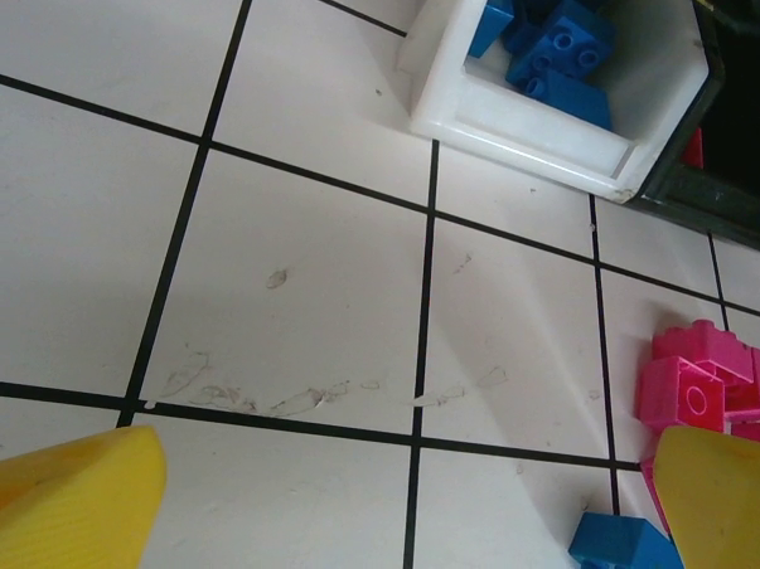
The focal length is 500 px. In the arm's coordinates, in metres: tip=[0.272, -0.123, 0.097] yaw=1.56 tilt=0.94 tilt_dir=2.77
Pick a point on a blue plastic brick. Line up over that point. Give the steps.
Blue plastic brick: pixel (623, 543)
Going straight down, the gripper lands at: (288, 462)
Offset right in the image ≈ 0.123 m
Offset up in the image ≈ -0.028 m
Image right, in the arm's axes = (cos(yaw), sin(yaw)) = (cos(1.56), sin(1.56)) = (0.011, 1.000)
Image up, in the arm's axes = (-sin(yaw), cos(yaw)) = (-1.000, 0.011)
Move = offset right × image right + offset up × image up = 0.123 × (0.011, 1.000) + (-0.028) × (-1.000, 0.011) = (0.029, 0.123) m
Target = tip + move = (0.272, -0.123) + (0.029, 0.123) = (0.301, 0.000) m
Length of the move = √(0.029² + 0.123²) = 0.126 m
Lined up before the move (within 0.02 m)? 0.126 ≥ 0.02, so no
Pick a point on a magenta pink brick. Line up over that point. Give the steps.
Magenta pink brick: pixel (676, 393)
Going straight down, the gripper lands at: (288, 462)
Offset right in the image ≈ 0.167 m
Offset up in the image ≈ 0.031 m
Image right, in the arm's axes = (cos(yaw), sin(yaw)) = (cos(1.56), sin(1.56)) = (0.011, 1.000)
Image up, in the arm's axes = (-sin(yaw), cos(yaw)) = (-1.000, 0.011)
Move = offset right × image right + offset up × image up = 0.167 × (0.011, 1.000) + 0.031 × (-1.000, 0.011) = (-0.029, 0.167) m
Target = tip + move = (0.272, -0.123) + (-0.029, 0.167) = (0.243, 0.044) m
Length of the move = √((-0.029)² + 0.167²) = 0.169 m
Lined up before the move (within 0.02 m)? 0.169 ≥ 0.02, so no
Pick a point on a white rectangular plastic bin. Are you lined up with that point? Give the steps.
White rectangular plastic bin: pixel (466, 108)
Going straight down, the gripper lands at: (288, 462)
Offset right in the image ≈ 0.051 m
Offset up in the image ≈ 0.137 m
Image right, in the arm's axes = (cos(yaw), sin(yaw)) = (cos(1.56), sin(1.56)) = (0.011, 1.000)
Image up, in the arm's axes = (-sin(yaw), cos(yaw)) = (-1.000, 0.011)
Move = offset right × image right + offset up × image up = 0.051 × (0.011, 1.000) + 0.137 × (-1.000, 0.011) = (-0.136, 0.053) m
Target = tip + move = (0.272, -0.123) + (-0.136, 0.053) = (0.136, -0.070) m
Length of the move = √((-0.136)² + 0.053²) = 0.146 m
Lined up (within 0.02 m)? 0.146 ≥ 0.02, so no
